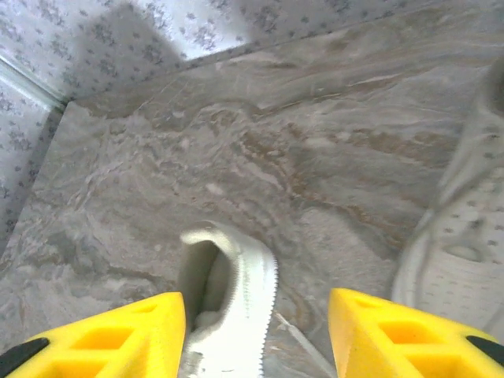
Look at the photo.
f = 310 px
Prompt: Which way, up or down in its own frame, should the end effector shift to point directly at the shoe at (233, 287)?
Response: It's down.

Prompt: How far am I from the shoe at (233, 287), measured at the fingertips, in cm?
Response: Distance is 17.7 centimeters.

